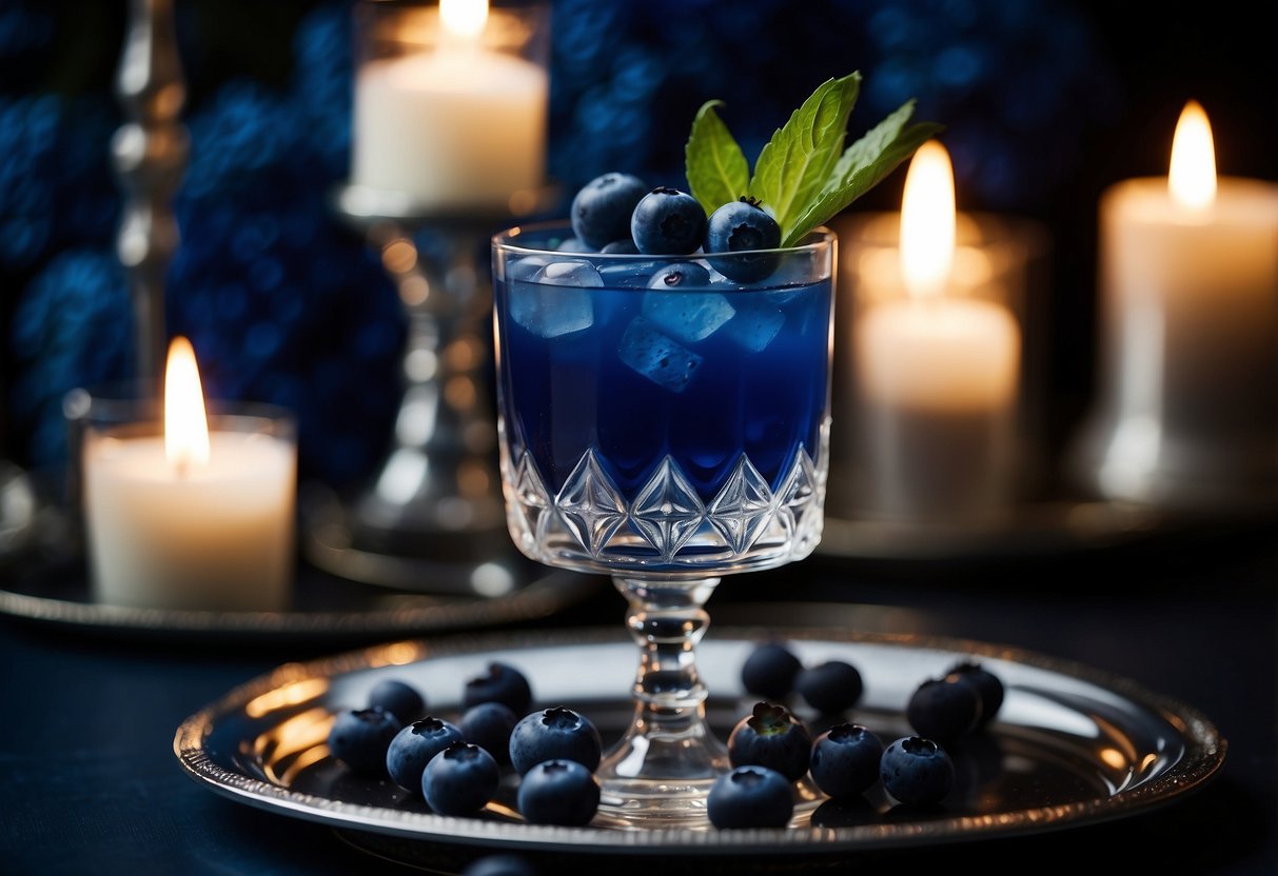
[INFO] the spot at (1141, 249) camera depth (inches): 35
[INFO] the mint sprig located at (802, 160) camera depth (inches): 25
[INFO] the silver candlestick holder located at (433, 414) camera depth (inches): 34
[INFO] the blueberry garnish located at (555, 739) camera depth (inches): 25
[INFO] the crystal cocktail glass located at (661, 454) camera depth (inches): 24
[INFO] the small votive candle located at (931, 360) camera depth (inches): 33
